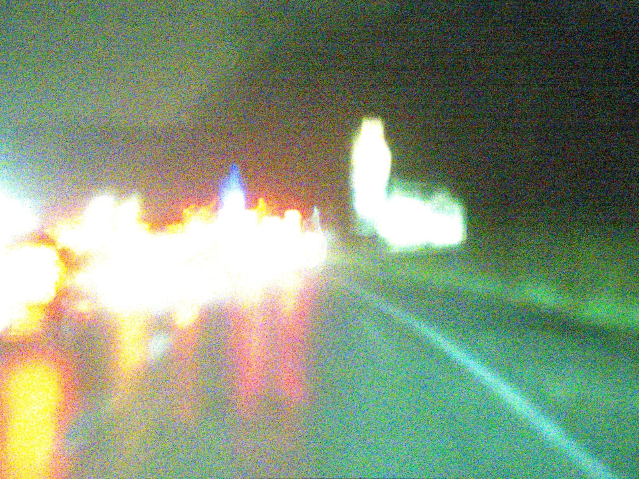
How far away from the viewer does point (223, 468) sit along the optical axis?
8.52 m

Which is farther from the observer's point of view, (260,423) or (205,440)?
(260,423)

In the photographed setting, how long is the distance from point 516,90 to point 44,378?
49291 mm

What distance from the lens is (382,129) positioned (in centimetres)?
4144

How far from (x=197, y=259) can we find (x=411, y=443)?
2267cm

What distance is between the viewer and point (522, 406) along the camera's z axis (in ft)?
37.1

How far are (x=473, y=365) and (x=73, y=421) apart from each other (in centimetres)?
528

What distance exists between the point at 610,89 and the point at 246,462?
120 ft

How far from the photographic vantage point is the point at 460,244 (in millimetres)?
37833

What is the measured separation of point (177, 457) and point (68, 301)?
22.8 ft

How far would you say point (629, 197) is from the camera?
86.4 ft

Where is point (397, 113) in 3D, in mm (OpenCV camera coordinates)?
(2351, -3800, 41388)

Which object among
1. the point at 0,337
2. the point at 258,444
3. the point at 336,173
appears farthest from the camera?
the point at 336,173

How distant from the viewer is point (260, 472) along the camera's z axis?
8.43m

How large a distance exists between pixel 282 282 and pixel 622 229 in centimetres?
1402

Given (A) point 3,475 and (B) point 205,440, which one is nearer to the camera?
(A) point 3,475

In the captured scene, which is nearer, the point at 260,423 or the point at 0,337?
the point at 260,423

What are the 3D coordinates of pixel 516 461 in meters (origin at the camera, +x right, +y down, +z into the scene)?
(1.24, 1.39, 8.65)

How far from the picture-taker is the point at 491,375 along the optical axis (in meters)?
13.5

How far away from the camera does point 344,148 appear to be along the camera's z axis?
4150 cm

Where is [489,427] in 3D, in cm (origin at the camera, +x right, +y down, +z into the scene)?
(125, 137, 1006)

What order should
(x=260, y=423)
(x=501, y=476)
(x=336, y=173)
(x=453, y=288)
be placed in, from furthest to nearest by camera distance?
(x=336, y=173)
(x=453, y=288)
(x=260, y=423)
(x=501, y=476)

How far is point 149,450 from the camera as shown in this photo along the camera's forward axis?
9207 millimetres
